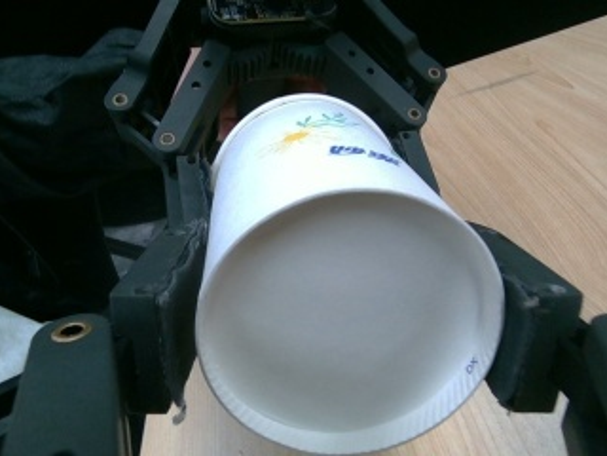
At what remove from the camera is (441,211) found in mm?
68

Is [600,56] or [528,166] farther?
[600,56]

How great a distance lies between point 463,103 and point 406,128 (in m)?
0.319

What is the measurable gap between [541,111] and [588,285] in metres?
0.205

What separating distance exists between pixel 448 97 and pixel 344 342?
0.428 meters

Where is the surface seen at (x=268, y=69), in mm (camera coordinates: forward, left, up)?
(164, 14, 63)

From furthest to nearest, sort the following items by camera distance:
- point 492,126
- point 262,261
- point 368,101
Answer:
point 492,126 → point 368,101 → point 262,261

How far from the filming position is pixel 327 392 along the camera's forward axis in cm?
7.8

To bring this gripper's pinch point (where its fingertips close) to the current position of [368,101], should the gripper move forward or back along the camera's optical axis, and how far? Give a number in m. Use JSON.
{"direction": "forward", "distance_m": 0.039}

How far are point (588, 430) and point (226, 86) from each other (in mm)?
143

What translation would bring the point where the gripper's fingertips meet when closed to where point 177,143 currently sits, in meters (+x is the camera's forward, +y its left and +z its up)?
(0.020, 0.047, 0.034)

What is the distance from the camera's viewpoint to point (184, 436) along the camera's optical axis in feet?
0.782

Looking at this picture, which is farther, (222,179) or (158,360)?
(222,179)

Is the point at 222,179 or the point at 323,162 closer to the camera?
the point at 323,162

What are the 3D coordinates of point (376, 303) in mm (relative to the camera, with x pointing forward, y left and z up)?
(75, -13, -13)

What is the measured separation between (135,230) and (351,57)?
4.485 ft

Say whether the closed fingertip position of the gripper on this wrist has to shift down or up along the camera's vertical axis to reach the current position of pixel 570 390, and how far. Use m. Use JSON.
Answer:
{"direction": "down", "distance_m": 0.020}

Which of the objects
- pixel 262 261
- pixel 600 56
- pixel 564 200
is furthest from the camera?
pixel 600 56

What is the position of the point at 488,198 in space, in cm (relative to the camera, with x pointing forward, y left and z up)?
(31.7, -14.0, 2.2)

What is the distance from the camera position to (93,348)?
2.46 inches

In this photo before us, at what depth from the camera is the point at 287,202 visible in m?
0.067

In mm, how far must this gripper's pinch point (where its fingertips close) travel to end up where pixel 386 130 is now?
63

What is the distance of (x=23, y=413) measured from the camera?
0.168ft

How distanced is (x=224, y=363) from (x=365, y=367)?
2.6cm

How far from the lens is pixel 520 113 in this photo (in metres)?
0.388

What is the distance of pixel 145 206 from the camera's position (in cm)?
136.5

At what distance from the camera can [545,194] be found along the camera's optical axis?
303 millimetres
